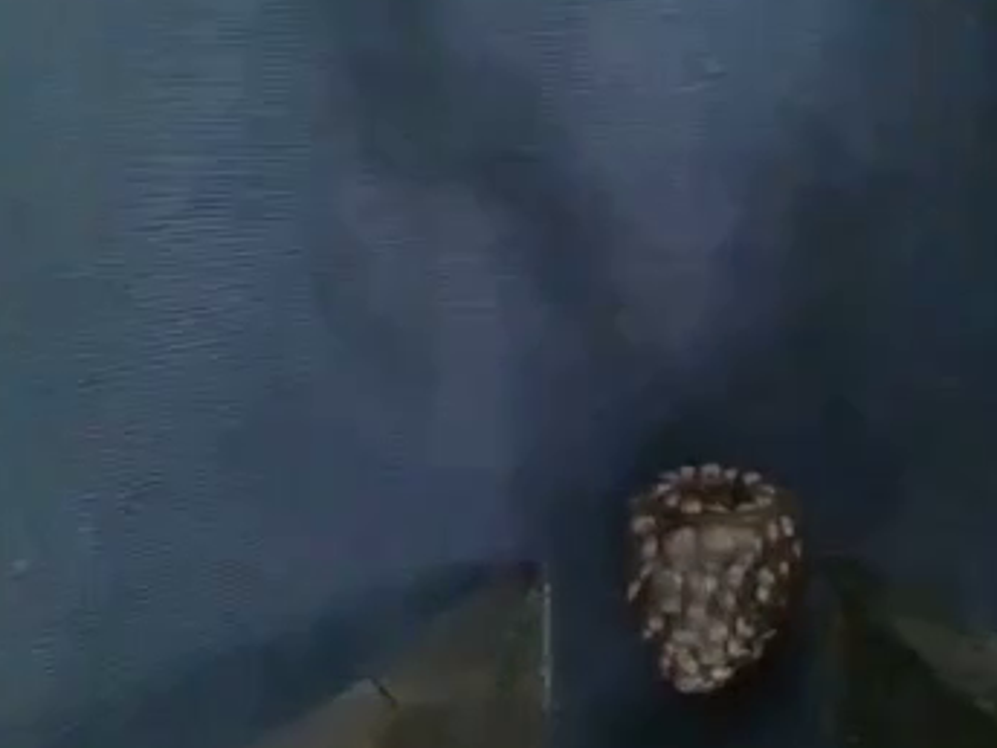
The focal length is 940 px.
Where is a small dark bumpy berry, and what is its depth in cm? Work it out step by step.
Location: (714, 575)
Opposite edges: (709, 692), (718, 469)
Size in the image = √((718 − 709)² + (692 − 469)²) = 223 px
Actual size ≈ 2.5 cm
Distance from the camera = focal length × actual size ÷ size in the image = 940 × 2.5 ÷ 223 = 10.5 cm
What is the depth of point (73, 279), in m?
0.088
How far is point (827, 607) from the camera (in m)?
0.100
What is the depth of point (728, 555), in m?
0.100
